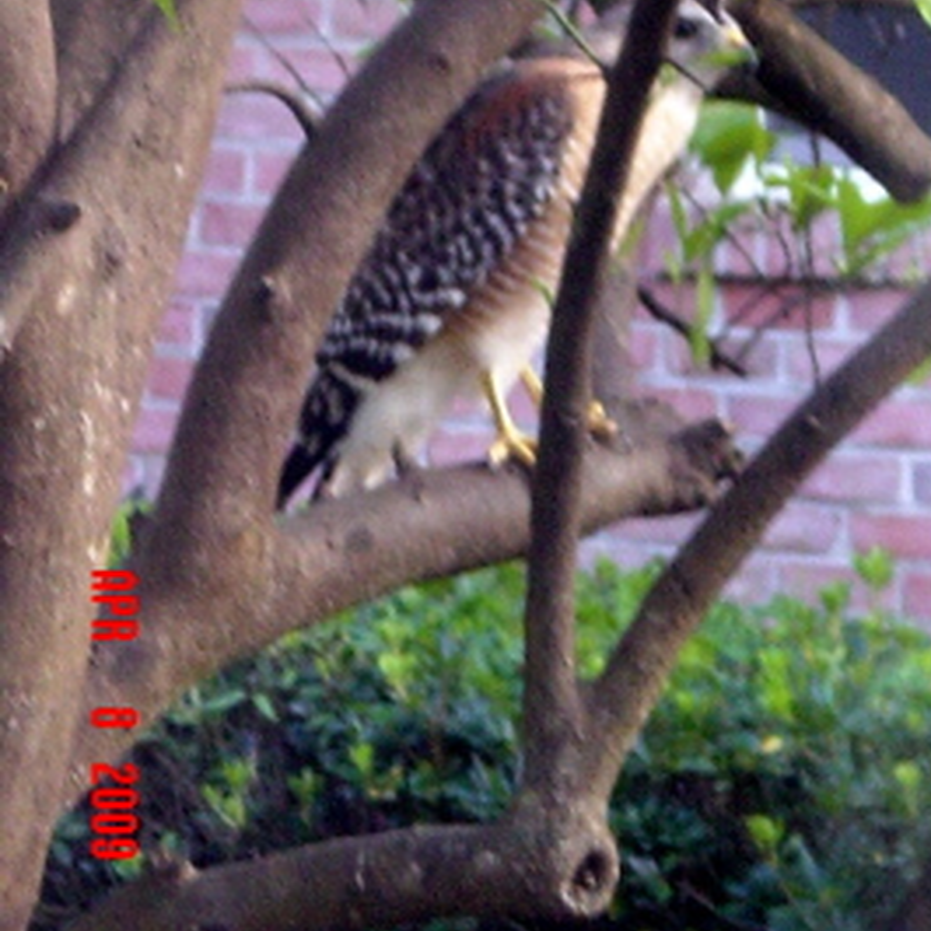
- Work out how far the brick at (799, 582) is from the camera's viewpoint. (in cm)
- About 371.9 cm.
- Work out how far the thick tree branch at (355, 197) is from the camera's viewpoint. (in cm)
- About 227.5 cm.
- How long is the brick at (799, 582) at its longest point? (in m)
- About 0.172 m.
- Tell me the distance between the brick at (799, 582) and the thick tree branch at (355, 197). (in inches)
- About 61.3 in.
